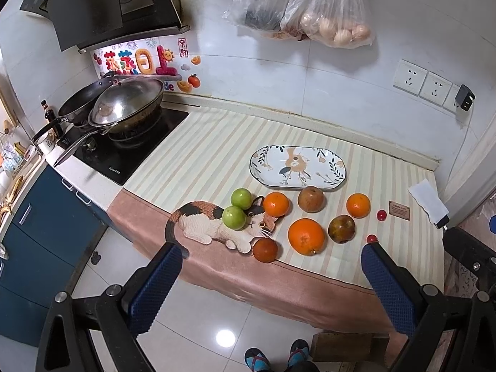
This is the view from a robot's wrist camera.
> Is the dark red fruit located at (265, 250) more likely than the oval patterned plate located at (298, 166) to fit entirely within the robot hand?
yes
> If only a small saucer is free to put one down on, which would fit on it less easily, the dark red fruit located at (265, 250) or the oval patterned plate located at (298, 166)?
the oval patterned plate
